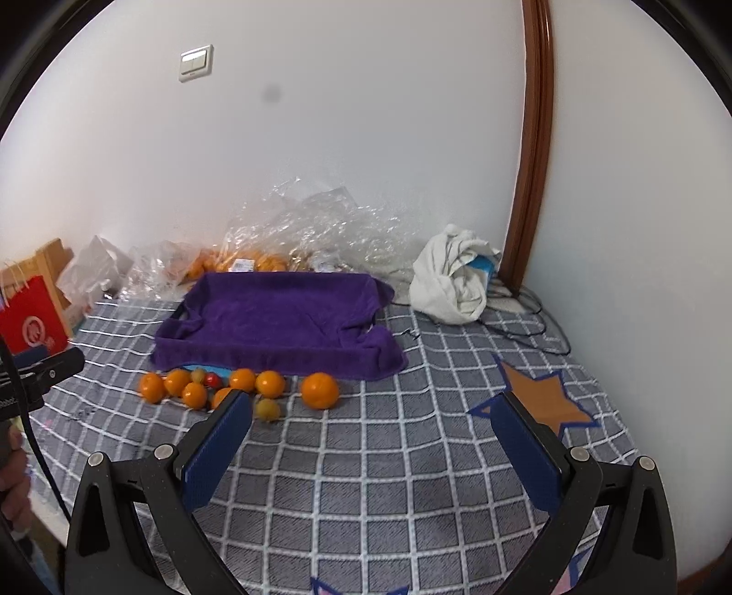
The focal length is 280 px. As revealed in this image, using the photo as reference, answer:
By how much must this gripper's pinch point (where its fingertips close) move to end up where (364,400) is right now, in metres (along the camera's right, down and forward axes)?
(-0.009, 0.067, 0.188)

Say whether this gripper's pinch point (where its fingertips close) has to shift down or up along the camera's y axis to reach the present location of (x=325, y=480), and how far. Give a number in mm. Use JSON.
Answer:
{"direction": "down", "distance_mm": 121}

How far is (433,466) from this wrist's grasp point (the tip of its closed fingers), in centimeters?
17.1

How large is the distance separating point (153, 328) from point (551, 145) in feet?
2.958

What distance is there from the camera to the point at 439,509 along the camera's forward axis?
205mm

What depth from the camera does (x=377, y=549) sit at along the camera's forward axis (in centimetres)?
17.6

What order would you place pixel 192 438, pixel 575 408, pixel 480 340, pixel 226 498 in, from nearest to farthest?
pixel 192 438
pixel 226 498
pixel 575 408
pixel 480 340

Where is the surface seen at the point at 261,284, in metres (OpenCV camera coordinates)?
(-0.204, -0.051, 0.495)

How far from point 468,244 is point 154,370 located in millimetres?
540

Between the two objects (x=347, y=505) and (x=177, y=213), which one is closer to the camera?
(x=347, y=505)

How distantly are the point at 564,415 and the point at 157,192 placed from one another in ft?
3.074

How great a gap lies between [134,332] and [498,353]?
61.8cm

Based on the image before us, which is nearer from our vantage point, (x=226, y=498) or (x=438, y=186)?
(x=226, y=498)

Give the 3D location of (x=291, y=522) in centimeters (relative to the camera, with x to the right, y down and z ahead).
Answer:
(-7.0, 18.5, 18.9)

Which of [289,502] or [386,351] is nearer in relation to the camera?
[289,502]

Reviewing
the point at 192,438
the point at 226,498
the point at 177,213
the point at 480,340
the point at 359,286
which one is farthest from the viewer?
the point at 177,213

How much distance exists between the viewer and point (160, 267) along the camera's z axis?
1.504 feet

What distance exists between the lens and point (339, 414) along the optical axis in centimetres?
29.8

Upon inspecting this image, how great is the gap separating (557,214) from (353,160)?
468mm

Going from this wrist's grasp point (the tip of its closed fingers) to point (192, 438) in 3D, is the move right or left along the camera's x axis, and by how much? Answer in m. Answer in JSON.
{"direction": "left", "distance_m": 0.057}

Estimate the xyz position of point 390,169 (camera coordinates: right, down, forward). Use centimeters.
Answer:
(4.1, -31.4, 56.4)

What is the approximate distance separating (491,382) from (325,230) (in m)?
0.435

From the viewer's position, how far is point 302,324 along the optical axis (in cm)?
42.7

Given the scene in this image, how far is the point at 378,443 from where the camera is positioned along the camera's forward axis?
272 millimetres

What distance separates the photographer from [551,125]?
1.466ft

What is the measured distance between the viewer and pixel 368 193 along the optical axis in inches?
23.24

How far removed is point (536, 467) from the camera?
67 mm
